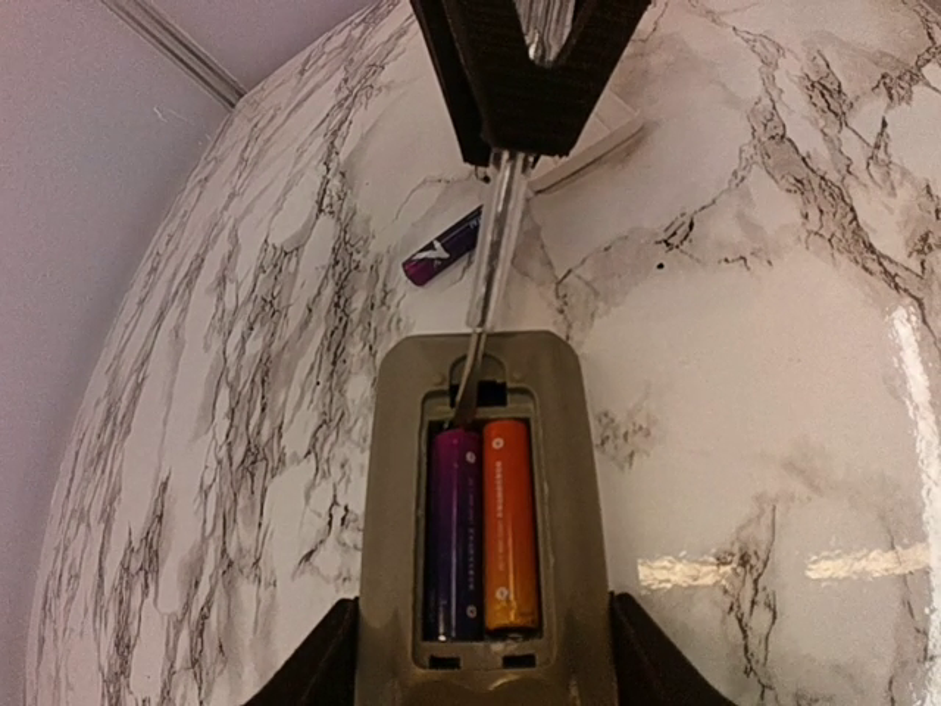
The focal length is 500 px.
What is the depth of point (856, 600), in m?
0.070
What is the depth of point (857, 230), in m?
0.100
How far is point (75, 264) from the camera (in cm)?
45.2
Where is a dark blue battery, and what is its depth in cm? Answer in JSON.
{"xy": [452, 611], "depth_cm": 8.1}
